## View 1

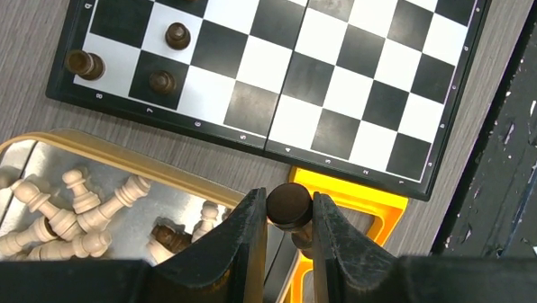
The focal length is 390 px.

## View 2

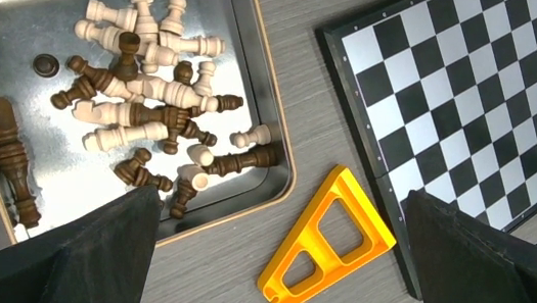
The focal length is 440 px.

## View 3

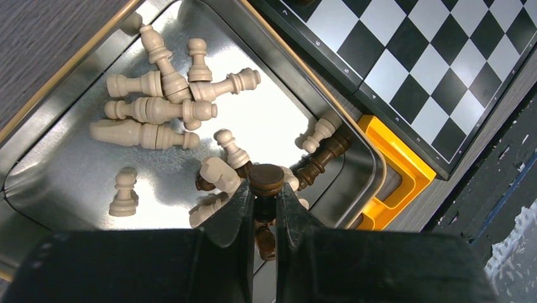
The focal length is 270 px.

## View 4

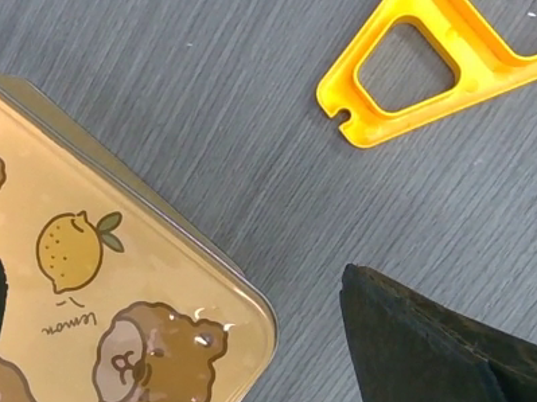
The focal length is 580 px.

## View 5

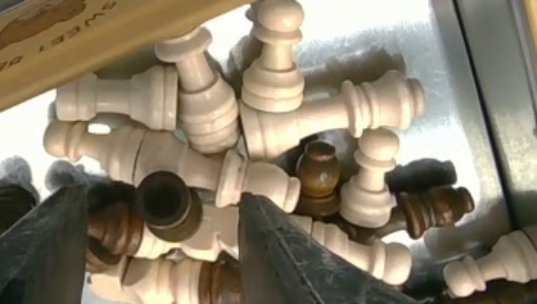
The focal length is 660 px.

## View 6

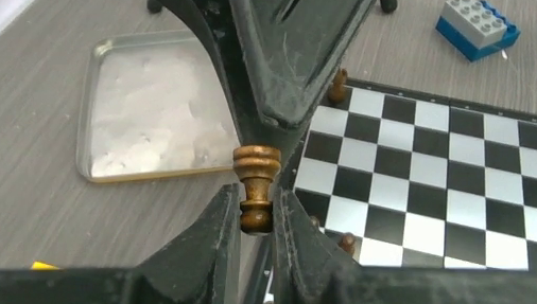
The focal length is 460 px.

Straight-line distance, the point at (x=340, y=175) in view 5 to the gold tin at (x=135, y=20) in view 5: 0.100 metres.
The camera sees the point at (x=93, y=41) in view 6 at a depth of 0.520 metres.
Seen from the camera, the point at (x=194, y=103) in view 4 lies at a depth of 0.279 metres.
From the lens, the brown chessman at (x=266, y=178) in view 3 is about 0.117 metres away.
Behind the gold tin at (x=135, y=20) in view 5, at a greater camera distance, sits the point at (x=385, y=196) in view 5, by 0.079 metres.
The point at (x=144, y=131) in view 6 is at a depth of 0.447 metres.
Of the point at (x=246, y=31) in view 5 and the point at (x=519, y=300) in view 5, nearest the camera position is the point at (x=246, y=31) in view 5.
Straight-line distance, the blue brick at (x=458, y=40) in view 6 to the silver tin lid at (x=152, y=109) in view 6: 0.346 metres.
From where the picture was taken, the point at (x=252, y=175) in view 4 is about 0.277 metres away.
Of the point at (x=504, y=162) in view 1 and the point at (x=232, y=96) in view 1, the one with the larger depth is the point at (x=504, y=162) in view 1.
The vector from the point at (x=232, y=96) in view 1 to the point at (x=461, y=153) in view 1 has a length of 0.201 metres.
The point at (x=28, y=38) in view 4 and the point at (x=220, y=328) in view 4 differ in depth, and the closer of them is the point at (x=220, y=328) in view 4.
